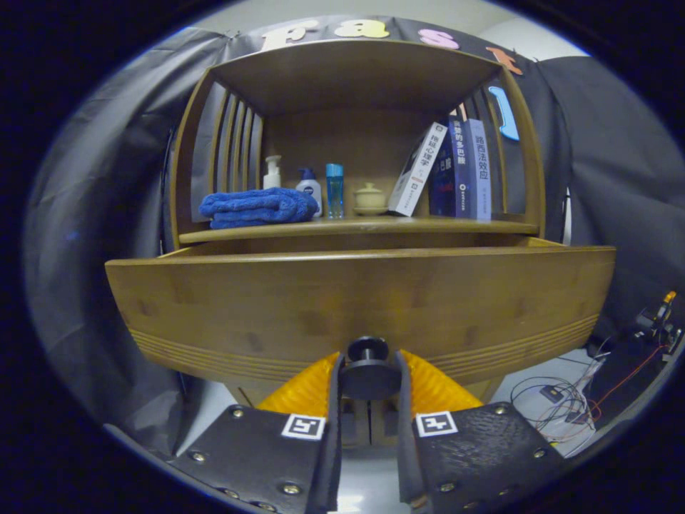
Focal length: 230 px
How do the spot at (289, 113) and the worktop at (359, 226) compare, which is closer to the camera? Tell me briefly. It looks like the worktop at (359, 226) is nearer.
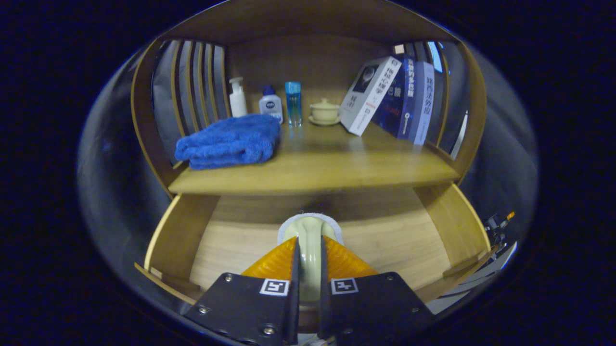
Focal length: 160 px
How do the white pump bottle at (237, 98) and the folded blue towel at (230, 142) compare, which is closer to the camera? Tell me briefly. It looks like the folded blue towel is nearer.
